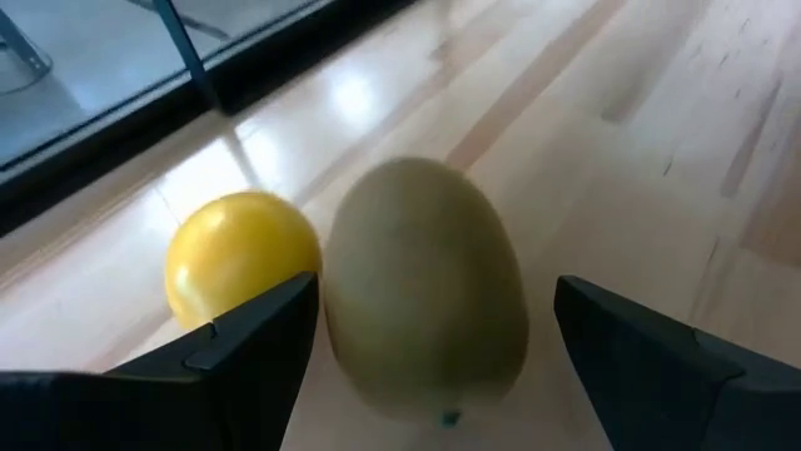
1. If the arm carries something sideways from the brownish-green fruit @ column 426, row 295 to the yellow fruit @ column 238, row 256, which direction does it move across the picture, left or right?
left
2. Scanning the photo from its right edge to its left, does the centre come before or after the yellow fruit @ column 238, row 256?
before
